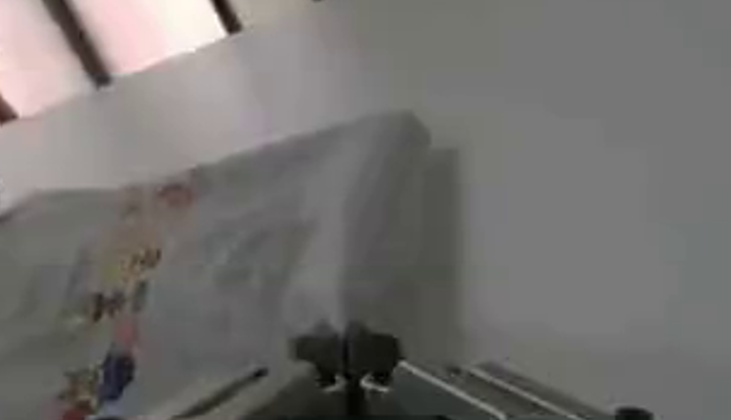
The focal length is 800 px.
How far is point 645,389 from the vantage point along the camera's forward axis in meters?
0.204

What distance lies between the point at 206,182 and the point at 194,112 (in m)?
0.146

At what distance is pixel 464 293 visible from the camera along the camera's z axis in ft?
0.852

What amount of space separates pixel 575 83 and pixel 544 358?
0.155 meters

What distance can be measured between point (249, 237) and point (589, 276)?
0.136 m

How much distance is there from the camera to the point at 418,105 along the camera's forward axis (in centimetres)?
38.3

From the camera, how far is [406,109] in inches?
15.13

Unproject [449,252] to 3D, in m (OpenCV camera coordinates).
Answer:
(0.029, 0.014, 0.281)

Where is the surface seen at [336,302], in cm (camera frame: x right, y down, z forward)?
(-1.0, 3.0, 26.2)

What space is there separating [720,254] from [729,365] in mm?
41

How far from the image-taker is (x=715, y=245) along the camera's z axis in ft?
0.766

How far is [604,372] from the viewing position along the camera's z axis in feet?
0.698

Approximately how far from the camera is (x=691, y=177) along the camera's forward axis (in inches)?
10.29

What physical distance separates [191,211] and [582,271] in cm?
18.2

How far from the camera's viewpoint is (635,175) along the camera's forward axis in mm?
274

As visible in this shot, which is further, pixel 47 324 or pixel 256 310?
pixel 47 324

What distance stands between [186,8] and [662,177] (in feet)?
5.602

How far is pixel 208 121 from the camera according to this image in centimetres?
48.2

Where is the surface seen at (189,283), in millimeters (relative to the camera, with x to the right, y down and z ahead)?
(-69, 29, 311)
